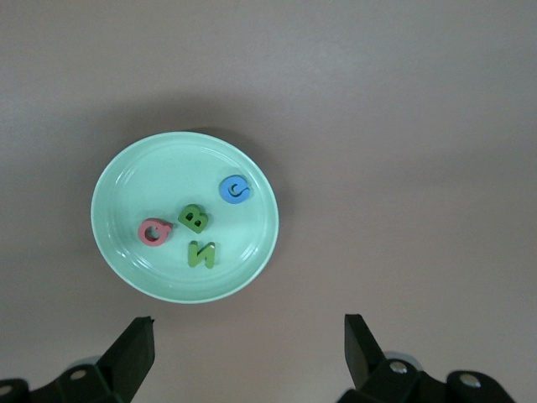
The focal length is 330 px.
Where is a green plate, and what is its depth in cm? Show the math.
Location: (166, 172)
Edge pixels: (91, 217), (278, 217)
Span in pixels = 278 - 91 = 187 px
True span ≈ 19.6 cm
Distance = focal length * true span / span in pixels = 330 * 19.6 / 187 = 34.6 cm
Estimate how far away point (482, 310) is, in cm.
44.7
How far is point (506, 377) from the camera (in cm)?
49.1
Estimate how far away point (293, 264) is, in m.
0.403
